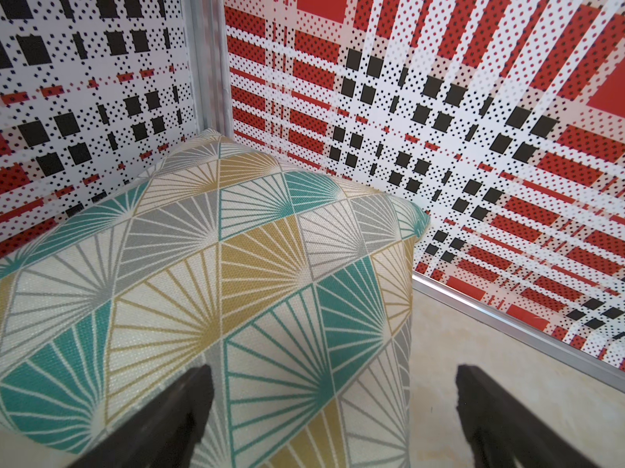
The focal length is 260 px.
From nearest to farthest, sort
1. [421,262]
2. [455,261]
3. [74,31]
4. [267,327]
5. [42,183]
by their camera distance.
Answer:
[267,327], [74,31], [42,183], [455,261], [421,262]

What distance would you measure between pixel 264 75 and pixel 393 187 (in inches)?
10.57

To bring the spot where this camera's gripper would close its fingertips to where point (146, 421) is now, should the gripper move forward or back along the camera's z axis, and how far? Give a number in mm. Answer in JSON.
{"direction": "back", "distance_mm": 23}

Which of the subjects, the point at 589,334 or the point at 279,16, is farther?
the point at 589,334

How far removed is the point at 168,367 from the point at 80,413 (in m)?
0.056

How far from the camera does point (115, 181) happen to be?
1.295ft

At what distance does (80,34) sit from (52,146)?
116 mm

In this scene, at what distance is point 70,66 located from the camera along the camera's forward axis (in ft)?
0.979

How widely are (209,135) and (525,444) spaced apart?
1.617ft

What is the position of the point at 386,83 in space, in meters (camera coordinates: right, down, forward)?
(0.102, -0.192, 0.350)

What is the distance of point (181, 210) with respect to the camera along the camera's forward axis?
0.804 feet

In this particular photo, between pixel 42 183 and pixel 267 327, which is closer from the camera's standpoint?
pixel 267 327

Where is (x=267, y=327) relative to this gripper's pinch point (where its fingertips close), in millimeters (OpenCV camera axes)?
(-37, 11, 89)

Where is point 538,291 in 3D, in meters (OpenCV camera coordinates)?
(0.391, 0.093, 0.426)

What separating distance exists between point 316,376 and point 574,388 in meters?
0.446

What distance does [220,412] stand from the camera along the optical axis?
162 mm

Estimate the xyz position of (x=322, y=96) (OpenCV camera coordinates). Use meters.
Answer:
(0.018, -0.197, 0.401)

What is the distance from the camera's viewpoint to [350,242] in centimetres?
26.0

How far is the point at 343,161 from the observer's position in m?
0.451

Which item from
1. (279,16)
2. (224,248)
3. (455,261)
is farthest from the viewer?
(455,261)

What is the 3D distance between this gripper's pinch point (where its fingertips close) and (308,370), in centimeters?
8.9

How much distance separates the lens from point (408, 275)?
29.2 centimetres

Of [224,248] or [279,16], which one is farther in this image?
[279,16]

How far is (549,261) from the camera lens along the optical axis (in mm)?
389

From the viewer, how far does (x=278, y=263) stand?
8.53 inches

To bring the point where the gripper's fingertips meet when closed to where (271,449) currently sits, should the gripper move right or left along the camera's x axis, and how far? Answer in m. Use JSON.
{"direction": "left", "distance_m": 0.031}

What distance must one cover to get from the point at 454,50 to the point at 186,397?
387 mm
